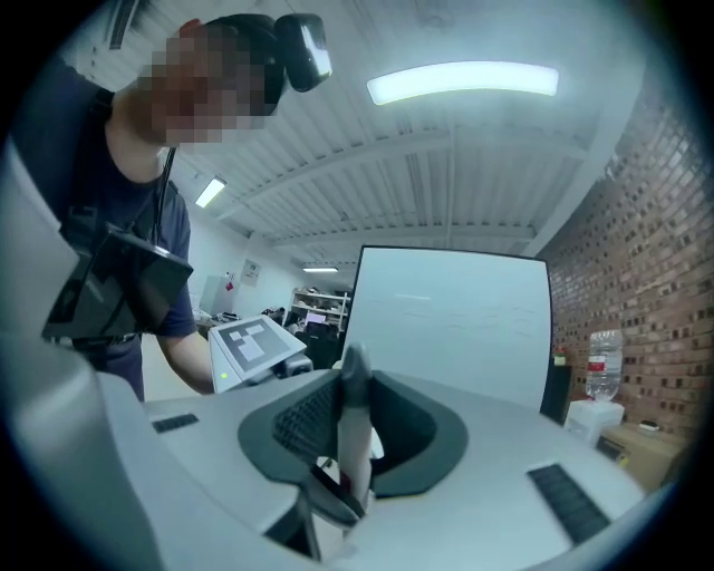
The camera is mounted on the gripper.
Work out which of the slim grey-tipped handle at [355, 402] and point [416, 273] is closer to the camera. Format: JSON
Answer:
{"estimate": "slim grey-tipped handle at [355, 402]"}
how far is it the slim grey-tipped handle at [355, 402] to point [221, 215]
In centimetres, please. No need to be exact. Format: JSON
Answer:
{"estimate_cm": 378}
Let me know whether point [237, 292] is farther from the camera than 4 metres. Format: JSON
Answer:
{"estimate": false}
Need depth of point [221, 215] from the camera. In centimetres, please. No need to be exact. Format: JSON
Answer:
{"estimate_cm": 254}
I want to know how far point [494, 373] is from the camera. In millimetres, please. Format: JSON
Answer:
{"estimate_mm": 618}
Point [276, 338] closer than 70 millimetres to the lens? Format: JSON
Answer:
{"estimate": false}
